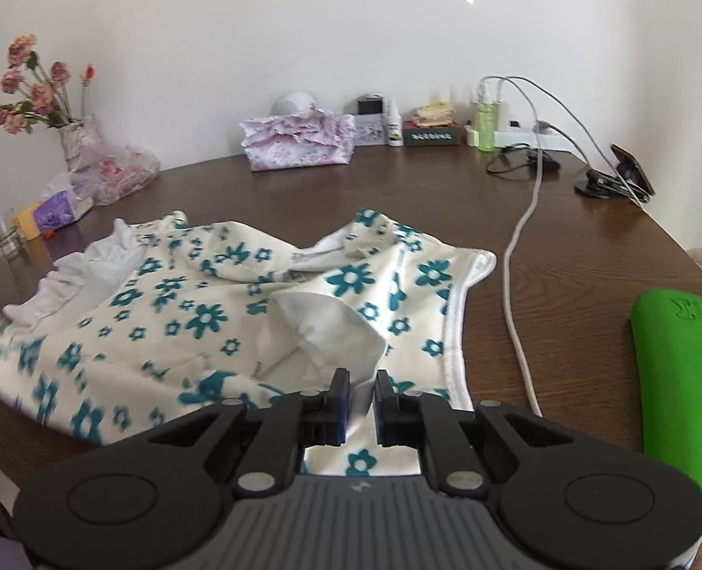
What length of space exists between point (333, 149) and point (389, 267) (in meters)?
0.394

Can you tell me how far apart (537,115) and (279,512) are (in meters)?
0.809

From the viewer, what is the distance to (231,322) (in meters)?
0.249

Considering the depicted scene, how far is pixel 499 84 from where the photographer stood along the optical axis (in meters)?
0.610

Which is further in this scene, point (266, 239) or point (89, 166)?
point (89, 166)

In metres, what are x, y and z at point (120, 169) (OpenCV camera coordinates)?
(-0.601, -0.302, 0.751)

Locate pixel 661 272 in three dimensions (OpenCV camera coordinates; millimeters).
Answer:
(306, -14, 252)

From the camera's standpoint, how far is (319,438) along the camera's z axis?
0.089m

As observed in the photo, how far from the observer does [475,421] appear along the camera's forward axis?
80mm

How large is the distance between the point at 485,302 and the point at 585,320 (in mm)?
82

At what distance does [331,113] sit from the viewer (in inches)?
21.61

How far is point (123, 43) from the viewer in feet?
2.163

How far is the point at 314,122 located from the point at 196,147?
1.459ft

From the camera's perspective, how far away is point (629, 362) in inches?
7.28

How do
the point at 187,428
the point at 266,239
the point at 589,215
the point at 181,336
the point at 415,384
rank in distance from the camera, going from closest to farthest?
1. the point at 187,428
2. the point at 415,384
3. the point at 181,336
4. the point at 266,239
5. the point at 589,215

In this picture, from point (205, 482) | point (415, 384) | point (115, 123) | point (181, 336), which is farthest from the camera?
point (115, 123)

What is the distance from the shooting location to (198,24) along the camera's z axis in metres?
0.628

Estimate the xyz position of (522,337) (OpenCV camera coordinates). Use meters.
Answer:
(0.118, 0.036, 0.222)

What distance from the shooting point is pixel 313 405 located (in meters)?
0.093

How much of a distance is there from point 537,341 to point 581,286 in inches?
3.39

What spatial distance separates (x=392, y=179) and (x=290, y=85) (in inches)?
16.55

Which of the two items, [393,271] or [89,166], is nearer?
[393,271]

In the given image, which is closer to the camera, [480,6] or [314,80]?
[480,6]
